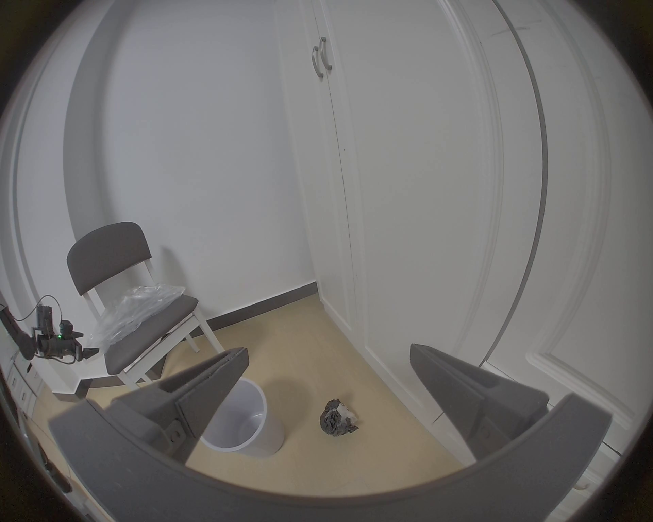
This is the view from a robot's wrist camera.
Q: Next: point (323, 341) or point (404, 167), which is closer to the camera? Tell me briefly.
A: Should be point (404, 167).
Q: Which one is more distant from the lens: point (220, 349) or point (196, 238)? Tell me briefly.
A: My answer is point (196, 238).
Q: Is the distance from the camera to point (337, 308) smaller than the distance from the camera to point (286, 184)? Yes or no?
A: yes
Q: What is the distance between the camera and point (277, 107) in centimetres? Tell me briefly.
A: Looks like 73.8 cm.
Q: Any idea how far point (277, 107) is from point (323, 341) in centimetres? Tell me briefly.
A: Around 127.2 cm.
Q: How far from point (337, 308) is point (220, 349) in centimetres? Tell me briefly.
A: Approximately 54.0 cm.
